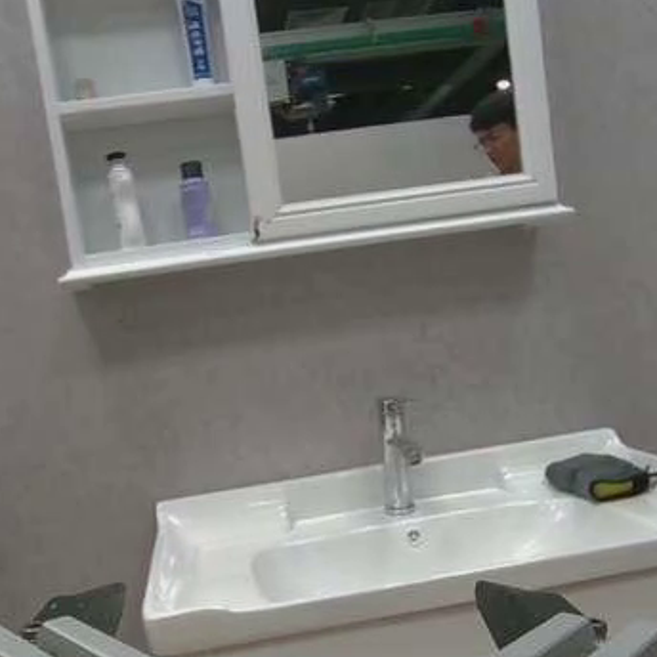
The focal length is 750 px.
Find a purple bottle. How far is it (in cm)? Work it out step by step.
Position in the image: (193, 190)
Edge pixels: (190, 161), (202, 238)
Apparent size = sqrt((202 - 190)^2 + (238 - 161)^2) = 78 px
Real size: about 12.1 cm
Depth = focal length * real size / apparent size = 750 * 12.1 / 78 = 116.3 cm
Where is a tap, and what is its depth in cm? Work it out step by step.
Position in the image: (402, 453)
Edge pixels: (399, 399), (406, 513)
Apparent size = sqrt((406 - 399)^2 + (513 - 399)^2) = 114 px
Real size: about 18.9 cm
Depth = focal length * real size / apparent size = 750 * 18.9 / 114 = 124.3 cm
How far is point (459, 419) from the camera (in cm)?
129.3
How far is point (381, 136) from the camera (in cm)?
115.0
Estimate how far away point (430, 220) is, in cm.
114.1
